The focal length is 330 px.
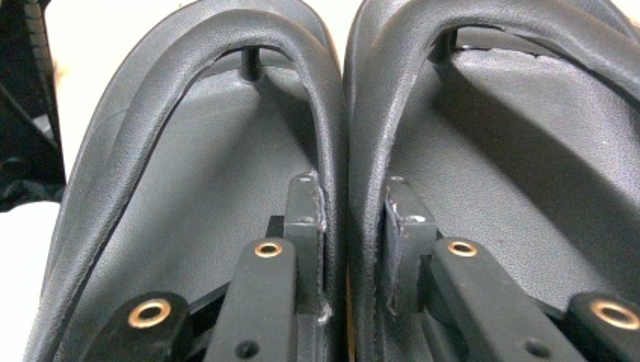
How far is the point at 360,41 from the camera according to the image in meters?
0.162

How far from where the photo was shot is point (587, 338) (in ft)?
0.184

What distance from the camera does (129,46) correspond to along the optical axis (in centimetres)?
28.7

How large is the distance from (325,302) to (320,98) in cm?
6.7

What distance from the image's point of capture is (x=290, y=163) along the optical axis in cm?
16.3

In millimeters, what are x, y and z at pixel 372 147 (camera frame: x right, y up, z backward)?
(15, 10, -95)

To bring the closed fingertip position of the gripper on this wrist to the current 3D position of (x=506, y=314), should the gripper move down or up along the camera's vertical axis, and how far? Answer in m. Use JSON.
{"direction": "down", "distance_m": 0.016}

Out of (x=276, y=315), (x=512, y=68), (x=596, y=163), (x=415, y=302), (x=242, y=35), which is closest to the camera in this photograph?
(x=276, y=315)

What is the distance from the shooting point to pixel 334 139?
4.38 inches

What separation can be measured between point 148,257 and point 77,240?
0.061 metres

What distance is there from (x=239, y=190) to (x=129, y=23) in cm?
24.6

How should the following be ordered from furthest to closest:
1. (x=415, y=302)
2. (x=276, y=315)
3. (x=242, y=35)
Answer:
(x=242, y=35) → (x=415, y=302) → (x=276, y=315)

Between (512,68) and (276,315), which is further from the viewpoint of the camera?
(512,68)

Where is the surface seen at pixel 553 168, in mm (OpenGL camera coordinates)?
(104, 6, -145)

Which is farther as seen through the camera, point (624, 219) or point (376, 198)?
point (624, 219)

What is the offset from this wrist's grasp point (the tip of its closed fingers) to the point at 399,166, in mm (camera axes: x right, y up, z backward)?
(27, 13, -33)

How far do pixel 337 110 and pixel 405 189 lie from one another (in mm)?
42

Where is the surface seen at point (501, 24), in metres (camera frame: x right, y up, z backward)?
(0.061, 0.052, -0.109)

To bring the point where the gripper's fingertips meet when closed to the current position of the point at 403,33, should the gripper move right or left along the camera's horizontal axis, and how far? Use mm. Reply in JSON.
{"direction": "right", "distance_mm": 18}

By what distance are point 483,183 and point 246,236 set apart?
0.350ft

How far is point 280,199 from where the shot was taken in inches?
6.07

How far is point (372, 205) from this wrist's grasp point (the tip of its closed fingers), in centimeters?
2.2

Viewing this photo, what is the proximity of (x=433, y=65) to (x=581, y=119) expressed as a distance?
0.074m

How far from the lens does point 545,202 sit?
0.137 metres

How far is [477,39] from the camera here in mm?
172

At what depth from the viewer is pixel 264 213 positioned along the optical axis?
152 mm

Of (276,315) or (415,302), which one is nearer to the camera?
(276,315)
